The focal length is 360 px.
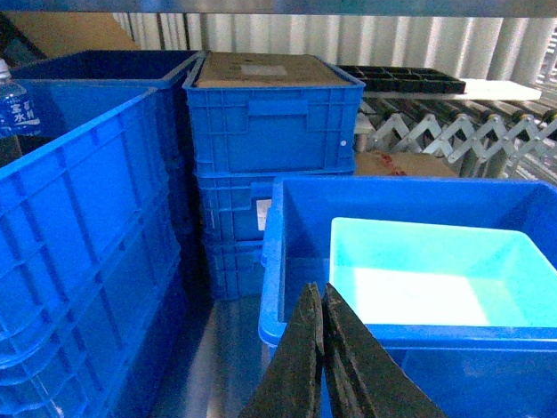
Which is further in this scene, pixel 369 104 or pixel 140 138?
pixel 369 104

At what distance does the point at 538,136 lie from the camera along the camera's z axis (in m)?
1.18

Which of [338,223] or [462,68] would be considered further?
[462,68]

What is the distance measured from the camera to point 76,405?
40.3cm

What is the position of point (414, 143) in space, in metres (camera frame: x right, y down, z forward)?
(0.451, -0.218, 1.196)

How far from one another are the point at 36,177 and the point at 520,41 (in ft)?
6.49

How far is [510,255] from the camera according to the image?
59.4 centimetres

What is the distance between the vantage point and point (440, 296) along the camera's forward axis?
59.3cm

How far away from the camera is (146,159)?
583mm

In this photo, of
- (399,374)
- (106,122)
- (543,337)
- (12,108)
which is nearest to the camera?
(399,374)

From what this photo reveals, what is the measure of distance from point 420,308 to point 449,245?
0.399ft

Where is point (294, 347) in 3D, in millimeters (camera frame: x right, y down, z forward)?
(3, 29, 73)

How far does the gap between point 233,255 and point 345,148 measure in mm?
320

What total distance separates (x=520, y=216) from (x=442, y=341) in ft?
1.48

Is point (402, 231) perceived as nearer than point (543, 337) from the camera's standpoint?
No

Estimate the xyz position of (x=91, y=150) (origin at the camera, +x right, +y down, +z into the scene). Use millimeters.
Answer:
(-217, -68, 424)

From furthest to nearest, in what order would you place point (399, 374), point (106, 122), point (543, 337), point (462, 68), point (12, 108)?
point (462, 68) → point (12, 108) → point (106, 122) → point (543, 337) → point (399, 374)

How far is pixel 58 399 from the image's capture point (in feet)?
1.24

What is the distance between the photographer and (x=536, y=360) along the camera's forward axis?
1.127 feet

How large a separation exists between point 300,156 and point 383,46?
1231 mm

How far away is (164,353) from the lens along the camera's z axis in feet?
2.18

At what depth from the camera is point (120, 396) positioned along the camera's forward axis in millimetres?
498

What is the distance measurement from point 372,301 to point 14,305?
1.548ft
